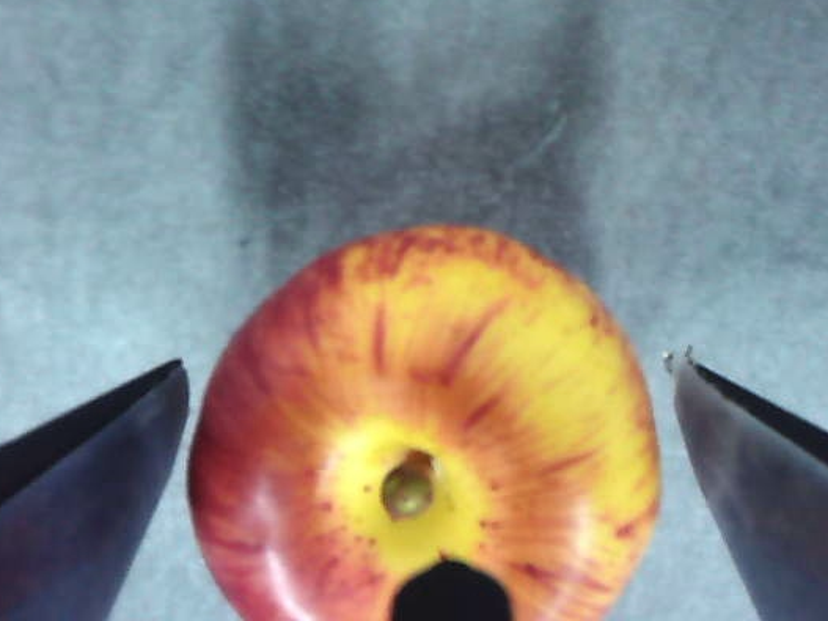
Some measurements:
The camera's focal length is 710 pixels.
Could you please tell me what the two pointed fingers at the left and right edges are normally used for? They are normally used for gripping and picking up objects.
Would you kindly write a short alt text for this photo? A red and yellow apple sits between two gripper fingers on a pale blue-grey surface.
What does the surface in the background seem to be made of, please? It seems to be made of a fabric-like material, though the blur makes it hard to be certain.
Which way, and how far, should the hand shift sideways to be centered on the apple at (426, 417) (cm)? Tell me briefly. Around 0.2 cm to the left.
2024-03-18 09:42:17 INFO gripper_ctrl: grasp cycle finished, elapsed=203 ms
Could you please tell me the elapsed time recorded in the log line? 203 ms
